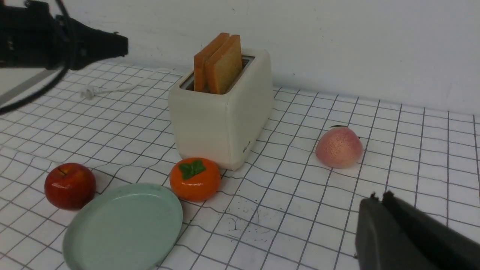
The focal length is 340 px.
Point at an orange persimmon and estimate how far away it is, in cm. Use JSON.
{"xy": [195, 176], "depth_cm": 56.6}
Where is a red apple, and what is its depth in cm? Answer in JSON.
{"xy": [70, 184], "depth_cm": 56.8}
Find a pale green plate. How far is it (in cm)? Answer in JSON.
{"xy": [122, 233], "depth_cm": 55.5}
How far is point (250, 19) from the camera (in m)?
0.814
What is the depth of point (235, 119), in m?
0.552
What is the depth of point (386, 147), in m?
0.669
